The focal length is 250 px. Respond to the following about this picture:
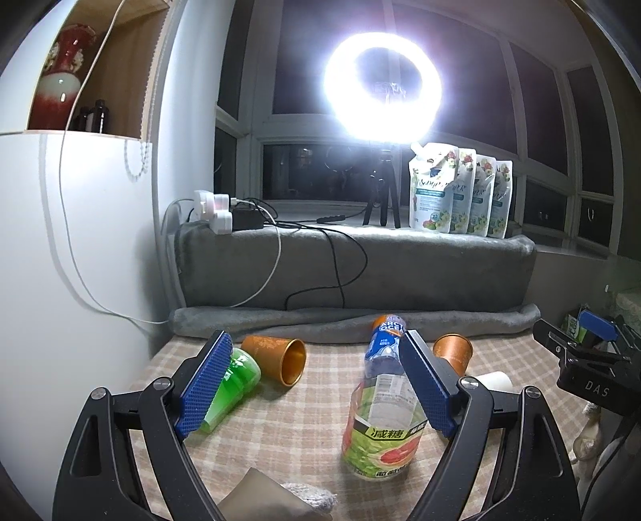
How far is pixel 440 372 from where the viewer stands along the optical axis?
76 millimetres

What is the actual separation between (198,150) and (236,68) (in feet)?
2.268

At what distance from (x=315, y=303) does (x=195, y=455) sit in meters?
0.342

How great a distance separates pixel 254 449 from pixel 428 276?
421 mm

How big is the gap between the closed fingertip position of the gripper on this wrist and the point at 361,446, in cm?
14.8

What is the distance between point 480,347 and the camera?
0.402 metres

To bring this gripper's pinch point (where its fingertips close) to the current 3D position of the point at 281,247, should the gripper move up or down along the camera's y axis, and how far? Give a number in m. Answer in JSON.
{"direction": "up", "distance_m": 0.070}

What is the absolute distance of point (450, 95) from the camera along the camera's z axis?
0.980 meters

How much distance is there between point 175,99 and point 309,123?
76.0cm

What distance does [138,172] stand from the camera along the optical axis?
1.166 ft

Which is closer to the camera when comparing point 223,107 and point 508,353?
point 508,353

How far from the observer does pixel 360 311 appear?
1.525ft

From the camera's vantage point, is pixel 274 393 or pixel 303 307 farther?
pixel 303 307

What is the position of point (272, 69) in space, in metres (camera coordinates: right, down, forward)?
(-0.218, -0.984, 0.928)

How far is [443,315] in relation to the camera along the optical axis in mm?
443

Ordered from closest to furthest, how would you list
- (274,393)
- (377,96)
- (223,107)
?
(274,393)
(377,96)
(223,107)

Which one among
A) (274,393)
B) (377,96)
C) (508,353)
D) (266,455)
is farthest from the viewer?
(377,96)

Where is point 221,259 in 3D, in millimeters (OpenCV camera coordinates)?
(-181, -15, 451)

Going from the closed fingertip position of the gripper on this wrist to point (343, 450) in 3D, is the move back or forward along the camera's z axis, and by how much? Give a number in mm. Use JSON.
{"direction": "forward", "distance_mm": 90}

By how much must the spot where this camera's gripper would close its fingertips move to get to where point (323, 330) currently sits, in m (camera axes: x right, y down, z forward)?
(0.013, 0.080, 0.307)

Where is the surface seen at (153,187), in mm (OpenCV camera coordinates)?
(-337, -164, 412)

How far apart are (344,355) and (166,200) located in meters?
0.487

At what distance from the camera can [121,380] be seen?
30.3 cm

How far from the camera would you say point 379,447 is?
0.563 ft

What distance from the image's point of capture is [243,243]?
17.42 inches

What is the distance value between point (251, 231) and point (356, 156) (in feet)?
2.973
